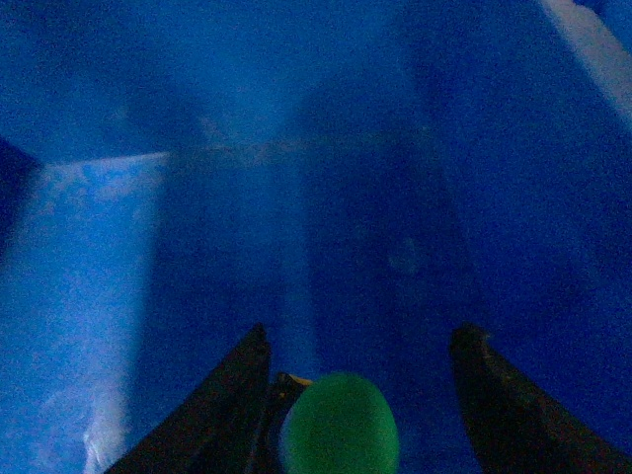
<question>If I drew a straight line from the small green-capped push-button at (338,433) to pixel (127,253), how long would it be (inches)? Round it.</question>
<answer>11 in</answer>
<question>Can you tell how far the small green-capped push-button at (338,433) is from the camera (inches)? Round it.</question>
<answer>4 in</answer>
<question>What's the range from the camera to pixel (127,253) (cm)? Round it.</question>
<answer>33 cm</answer>
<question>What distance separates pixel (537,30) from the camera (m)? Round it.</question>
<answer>0.20 m</answer>
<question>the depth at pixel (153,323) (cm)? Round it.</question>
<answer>30 cm</answer>
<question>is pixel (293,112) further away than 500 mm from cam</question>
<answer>no</answer>
